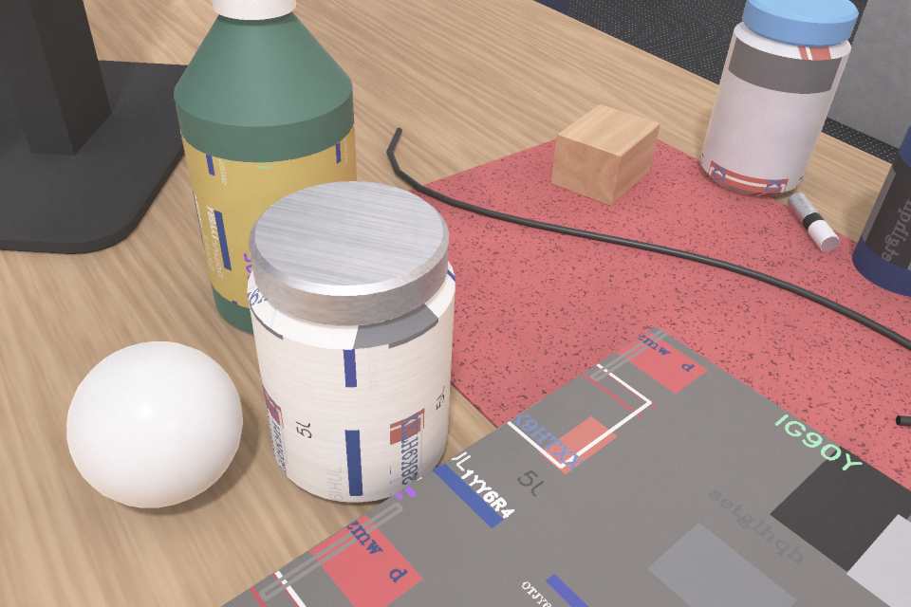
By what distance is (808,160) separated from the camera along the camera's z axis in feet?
1.479

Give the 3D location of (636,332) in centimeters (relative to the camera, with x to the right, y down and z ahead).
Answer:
(8.3, 1.3, 36.0)

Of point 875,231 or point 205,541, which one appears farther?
point 875,231

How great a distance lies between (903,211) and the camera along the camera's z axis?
372 mm

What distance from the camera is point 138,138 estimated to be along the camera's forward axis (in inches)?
18.38

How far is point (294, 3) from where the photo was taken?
0.947 ft

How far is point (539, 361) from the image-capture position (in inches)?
13.48

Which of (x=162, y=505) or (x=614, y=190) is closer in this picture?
(x=162, y=505)

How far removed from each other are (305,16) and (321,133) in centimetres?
41.8

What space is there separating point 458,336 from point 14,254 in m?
0.227

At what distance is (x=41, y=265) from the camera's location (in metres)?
0.384

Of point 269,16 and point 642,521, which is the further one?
point 269,16

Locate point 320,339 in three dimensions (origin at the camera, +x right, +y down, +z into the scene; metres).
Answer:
(-0.040, 0.010, 0.230)

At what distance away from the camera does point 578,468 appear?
272mm

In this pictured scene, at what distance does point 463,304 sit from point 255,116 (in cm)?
13.5

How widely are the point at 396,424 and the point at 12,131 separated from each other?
354 mm

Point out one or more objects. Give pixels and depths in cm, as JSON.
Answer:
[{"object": "ball", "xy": [154, 424], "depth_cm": 24.4}, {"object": "jar", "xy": [353, 337], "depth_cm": 23.0}]

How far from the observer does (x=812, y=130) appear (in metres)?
0.432
